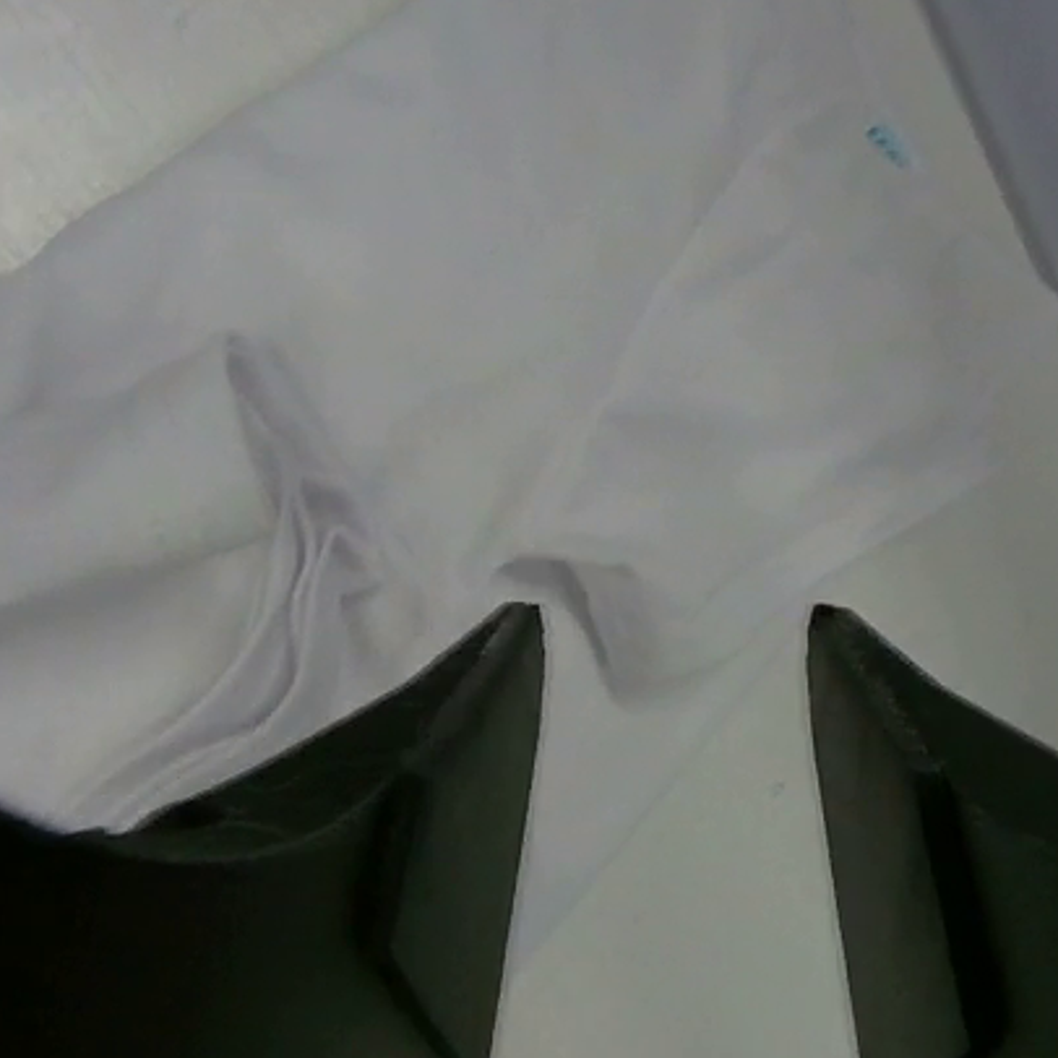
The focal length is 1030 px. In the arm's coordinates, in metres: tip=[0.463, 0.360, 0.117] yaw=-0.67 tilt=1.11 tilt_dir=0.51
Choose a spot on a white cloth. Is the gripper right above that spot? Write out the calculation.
White cloth: at (637, 342)
Where the gripper would land: (390, 620)
Offset right in the image ≈ 0.067 m
Offset up in the image ≈ 0.075 m
Image right, in the arm's axes = (cos(yaw), sin(yaw)) = (cos(-0.67), sin(-0.67)) = (0.784, -0.621)
Image up, in the arm's axes = (-sin(yaw), cos(yaw)) = (0.621, 0.784)
Move = offset right × image right + offset up × image up = 0.067 × (0.784, -0.621) + 0.075 × (0.621, 0.784) = (0.099, 0.017) m
Goal = tip + move = (0.463, 0.360) + (0.099, 0.017) = (0.562, 0.377) m
Length of the move = √(0.099² + 0.017²) = 0.100 m
Lined up (within 0.02 m)? 0.100 ≥ 0.02, so no
